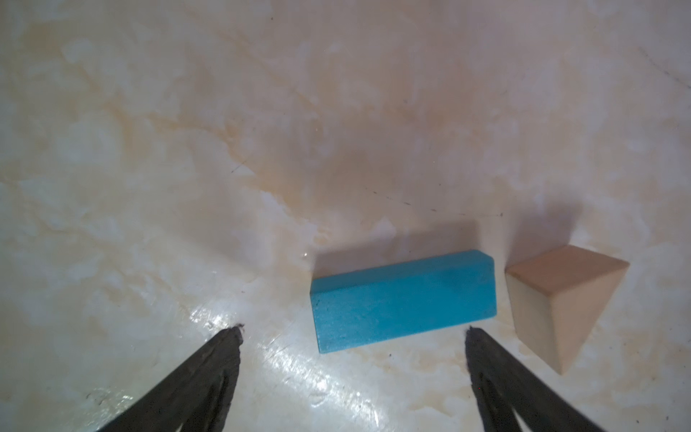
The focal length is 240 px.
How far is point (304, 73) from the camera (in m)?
0.109
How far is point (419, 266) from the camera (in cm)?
12.1
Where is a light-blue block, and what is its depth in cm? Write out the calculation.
Position in the image: (373, 305)
Edge pixels: (313, 317), (494, 282)
Size in pixels = sqrt((494 - 313)^2 + (317 - 282)^2) = 184 px
True size ≈ 8.8 cm
Distance from the camera = focal length * true size / size in pixels = 240 * 8.8 / 184 = 11.5 cm
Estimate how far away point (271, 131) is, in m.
0.111
